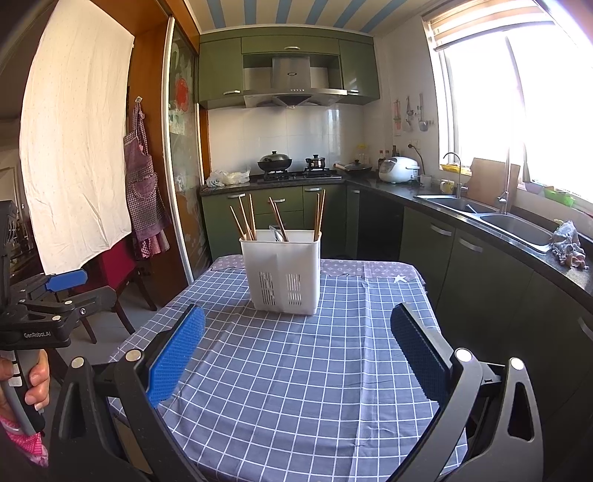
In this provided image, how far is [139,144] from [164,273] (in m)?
0.919

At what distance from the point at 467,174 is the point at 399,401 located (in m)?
1.480

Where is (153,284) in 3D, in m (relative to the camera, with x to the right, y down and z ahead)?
(-1.131, 0.323, 1.563)

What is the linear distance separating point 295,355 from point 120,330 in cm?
166.1

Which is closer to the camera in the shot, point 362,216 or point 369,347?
point 369,347

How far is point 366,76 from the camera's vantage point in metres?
1.746

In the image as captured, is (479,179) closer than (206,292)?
No

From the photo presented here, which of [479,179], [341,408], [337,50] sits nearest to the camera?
[341,408]

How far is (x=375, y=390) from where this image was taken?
0.263 m

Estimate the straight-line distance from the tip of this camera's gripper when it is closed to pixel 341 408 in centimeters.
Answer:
22.4

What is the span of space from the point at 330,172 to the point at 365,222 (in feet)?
2.346

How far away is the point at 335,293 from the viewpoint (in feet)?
1.661

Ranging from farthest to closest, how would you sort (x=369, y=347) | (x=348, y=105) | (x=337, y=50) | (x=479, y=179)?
(x=348, y=105) → (x=337, y=50) → (x=479, y=179) → (x=369, y=347)

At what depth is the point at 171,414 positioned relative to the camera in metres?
0.222

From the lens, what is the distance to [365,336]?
1.210 feet

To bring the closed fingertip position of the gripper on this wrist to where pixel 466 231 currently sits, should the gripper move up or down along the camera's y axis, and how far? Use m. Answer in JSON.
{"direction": "up", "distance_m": 0.087}

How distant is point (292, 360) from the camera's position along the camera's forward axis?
33.4 centimetres

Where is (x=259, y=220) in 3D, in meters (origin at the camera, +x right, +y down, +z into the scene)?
(-0.304, -0.215, 1.971)

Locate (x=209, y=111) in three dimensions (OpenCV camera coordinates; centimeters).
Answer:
(-90.7, -141.1, 199.8)

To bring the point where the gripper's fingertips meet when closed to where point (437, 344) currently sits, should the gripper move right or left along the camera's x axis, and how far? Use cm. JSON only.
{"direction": "right", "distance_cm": 5.5}

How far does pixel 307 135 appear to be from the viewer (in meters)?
2.254

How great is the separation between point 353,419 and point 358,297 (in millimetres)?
288

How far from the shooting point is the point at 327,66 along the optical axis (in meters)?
1.932

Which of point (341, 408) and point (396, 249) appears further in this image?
point (396, 249)

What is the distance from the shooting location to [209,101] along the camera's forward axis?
169.0 cm

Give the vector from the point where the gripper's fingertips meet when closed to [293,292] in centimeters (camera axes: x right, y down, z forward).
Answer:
(-0.4, 5.4, 29.5)

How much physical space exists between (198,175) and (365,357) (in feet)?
6.434
